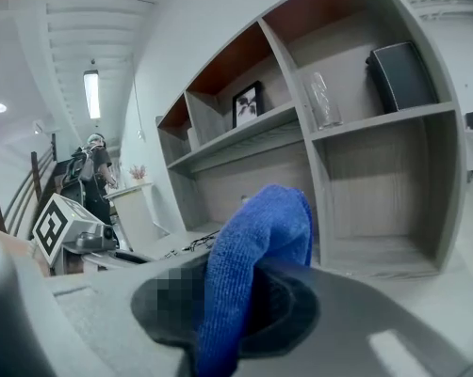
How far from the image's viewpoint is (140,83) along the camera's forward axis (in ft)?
3.789

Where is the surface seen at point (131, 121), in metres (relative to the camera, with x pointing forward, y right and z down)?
(1.726, -1.611, -1.030)

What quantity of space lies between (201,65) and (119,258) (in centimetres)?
76.3

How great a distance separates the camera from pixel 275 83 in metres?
0.337

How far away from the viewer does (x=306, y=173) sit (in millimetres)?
372

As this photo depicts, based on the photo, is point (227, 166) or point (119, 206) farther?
point (119, 206)

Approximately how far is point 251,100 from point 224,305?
1.502 feet

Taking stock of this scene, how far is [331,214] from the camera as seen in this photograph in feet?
1.023

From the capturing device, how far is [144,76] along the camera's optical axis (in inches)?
41.15

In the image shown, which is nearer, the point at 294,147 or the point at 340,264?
the point at 340,264

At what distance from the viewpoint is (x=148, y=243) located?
1223mm

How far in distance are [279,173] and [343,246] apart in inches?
10.67

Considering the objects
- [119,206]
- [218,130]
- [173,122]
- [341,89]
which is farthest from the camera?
[119,206]

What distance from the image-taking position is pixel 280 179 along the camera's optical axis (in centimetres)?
43.3

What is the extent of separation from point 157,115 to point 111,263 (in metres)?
1.221

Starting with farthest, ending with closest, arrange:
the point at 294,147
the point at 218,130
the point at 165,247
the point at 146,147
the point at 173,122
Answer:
1. the point at 146,147
2. the point at 173,122
3. the point at 165,247
4. the point at 218,130
5. the point at 294,147

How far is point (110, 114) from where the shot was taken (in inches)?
85.79

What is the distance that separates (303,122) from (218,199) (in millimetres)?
518

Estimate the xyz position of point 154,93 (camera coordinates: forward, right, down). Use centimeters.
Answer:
(95.5, -70.1, -80.9)

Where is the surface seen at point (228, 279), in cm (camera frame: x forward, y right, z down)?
(7.0, -0.4, 5.0)

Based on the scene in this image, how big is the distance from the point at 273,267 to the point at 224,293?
0.102 ft

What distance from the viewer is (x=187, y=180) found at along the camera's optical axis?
71.9 centimetres
